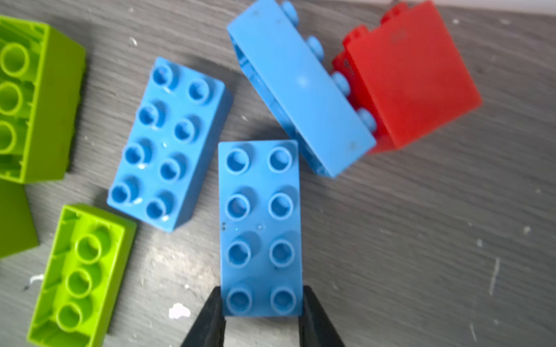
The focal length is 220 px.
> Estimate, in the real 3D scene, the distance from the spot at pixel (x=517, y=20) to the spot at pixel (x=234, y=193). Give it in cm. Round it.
15
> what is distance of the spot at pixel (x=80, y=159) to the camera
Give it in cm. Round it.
11
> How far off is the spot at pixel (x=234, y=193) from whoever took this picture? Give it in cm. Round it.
8
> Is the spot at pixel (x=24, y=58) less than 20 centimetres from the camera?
Yep.
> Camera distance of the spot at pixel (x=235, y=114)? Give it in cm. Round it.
11
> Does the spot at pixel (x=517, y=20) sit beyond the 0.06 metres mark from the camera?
Yep.
